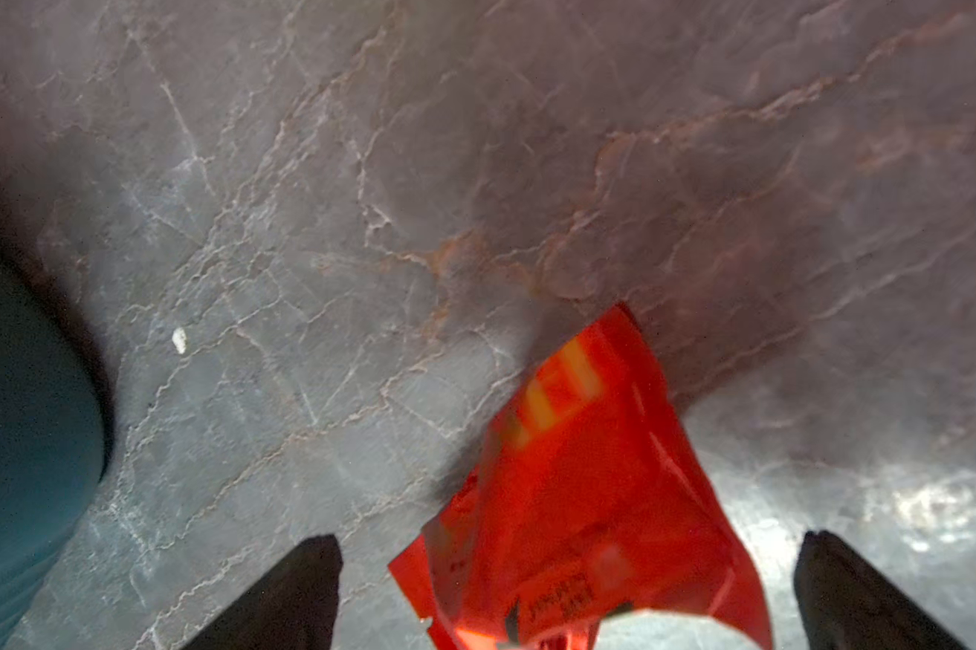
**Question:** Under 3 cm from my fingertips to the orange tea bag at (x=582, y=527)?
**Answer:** yes

